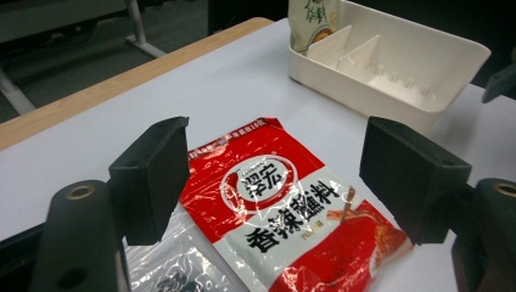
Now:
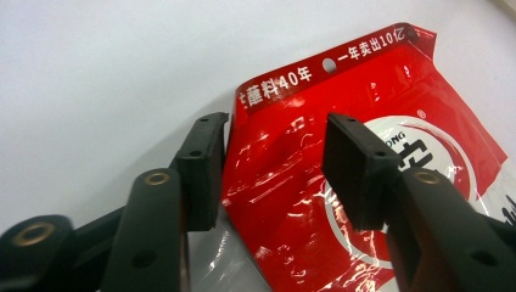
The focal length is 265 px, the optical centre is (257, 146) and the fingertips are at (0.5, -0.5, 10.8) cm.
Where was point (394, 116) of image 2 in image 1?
[259, 155]
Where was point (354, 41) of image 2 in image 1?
[237, 130]
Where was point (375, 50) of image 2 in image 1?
[248, 131]
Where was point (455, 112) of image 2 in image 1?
[292, 148]
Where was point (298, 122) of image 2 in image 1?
[208, 164]
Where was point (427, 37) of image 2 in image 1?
[273, 120]
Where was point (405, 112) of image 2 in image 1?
[265, 153]
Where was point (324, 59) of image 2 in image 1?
[220, 139]
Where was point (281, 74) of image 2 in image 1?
[199, 148]
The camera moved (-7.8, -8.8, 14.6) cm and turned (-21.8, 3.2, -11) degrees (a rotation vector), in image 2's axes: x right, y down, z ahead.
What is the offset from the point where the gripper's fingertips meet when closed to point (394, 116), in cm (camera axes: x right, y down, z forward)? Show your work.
In image 1: (259, 155)
Lens distortion: small
With the camera's turn undone = (259, 155) rotated by (21.8, -3.2, 11) degrees = (252, 50)
Parallax in x = 252 - 394 = -142 px
Pixels from centre = 252 - 257 = -5 px
Depth = (focal length * move right - pixels from centre * move ahead) / parallax = (265 * (-7.8) - (-5) * 14.6) / (-142) = (-2067 - (-73)) / (-142) = -1994 / (-142) = 14.0 cm
Right of the camera = (x - centre x) * depth / focal length = (394 - 257) * 14.0 / 265 = 7.2 cm
Down from the camera = (y - centre y) * depth / focal length = (116 - 146) * 14.0 / 265 = -1.6 cm
From the fingertips = (right, down, depth) - fingertips = (7.2, -1.6, 14.0) - (0.5, -0.5, 10.8) = (6.7, -1.1, 3.2) cm
Would closing now pinch that exact spot? no
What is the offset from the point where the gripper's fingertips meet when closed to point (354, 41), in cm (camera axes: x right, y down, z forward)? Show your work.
In image 1: (237, 130)
Lens distortion: small
With the camera's turn undone = (237, 130) rotated by (21.8, -3.2, 11) degrees = (233, 16)
Parallax in x = 233 - 354 = -121 px
Pixels from centre = 233 - 257 = -24 px
Depth = (focal length * move right - pixels from centre * move ahead) / parallax = (265 * (-7.8) - (-24) * 14.6) / (-121) = (-2067 - (-350.4)) / (-121) = -1716.6 / (-121) = 14.2 cm
Right of the camera = (x - centre x) * depth / focal length = (354 - 257) * 14.2 / 265 = 5.2 cm
Down from the camera = (y - centre y) * depth / focal length = (41 - 146) * 14.2 / 265 = -5.6 cm
From the fingertips = (right, down, depth) - fingertips = (5.2, -5.6, 14.2) - (0.5, -0.5, 10.8) = (4.7, -5.1, 3.4) cm
Would closing now pinch that exact spot? no
